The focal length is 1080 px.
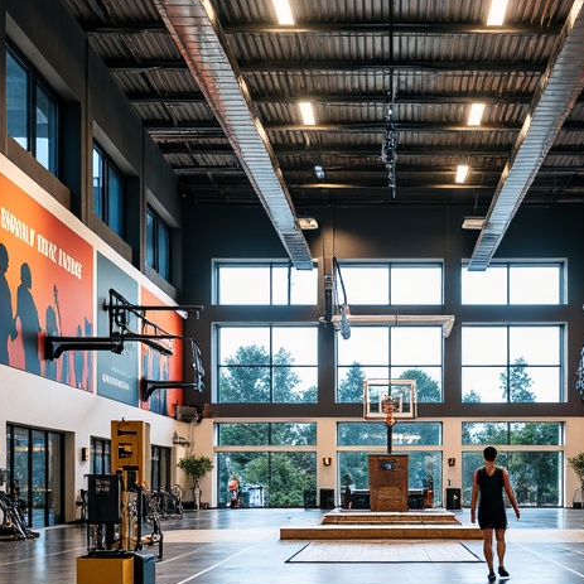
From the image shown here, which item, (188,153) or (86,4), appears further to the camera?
(188,153)

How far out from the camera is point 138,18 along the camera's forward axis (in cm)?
2671

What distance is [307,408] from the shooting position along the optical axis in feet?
133

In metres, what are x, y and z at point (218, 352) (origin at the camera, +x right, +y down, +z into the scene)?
(-2.73, 2.31, 41.23)

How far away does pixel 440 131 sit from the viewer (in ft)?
105

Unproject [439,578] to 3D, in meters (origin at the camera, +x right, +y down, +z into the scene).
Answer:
(1.99, 3.86, 14.30)

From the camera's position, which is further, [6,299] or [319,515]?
[319,515]

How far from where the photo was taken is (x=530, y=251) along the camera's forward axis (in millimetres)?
40325

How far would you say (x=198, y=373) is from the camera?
35024 mm

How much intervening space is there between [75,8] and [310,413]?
756 inches

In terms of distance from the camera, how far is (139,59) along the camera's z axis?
29.4 m

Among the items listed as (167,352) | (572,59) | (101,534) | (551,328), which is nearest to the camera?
(101,534)

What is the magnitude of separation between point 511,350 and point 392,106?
14245mm

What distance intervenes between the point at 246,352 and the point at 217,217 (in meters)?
5.22

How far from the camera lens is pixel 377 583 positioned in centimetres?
1382

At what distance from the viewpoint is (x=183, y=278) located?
4101cm

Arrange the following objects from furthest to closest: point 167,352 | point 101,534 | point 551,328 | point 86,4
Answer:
point 551,328, point 167,352, point 86,4, point 101,534

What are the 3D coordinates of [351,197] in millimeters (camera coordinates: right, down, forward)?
(2236, -3518, 40192)

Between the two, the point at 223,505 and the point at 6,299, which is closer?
the point at 6,299

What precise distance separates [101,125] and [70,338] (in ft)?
21.2

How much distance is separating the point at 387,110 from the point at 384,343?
12.4 metres

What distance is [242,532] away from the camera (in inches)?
984

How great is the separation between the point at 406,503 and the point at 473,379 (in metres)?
10.0
